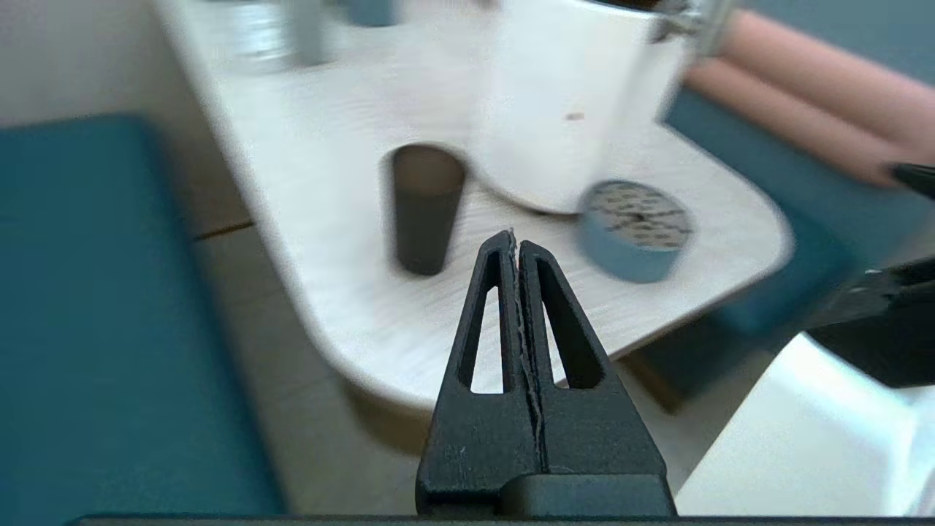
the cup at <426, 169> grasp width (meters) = 0.057
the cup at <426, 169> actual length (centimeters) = 12.2
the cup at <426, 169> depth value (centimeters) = 45.9
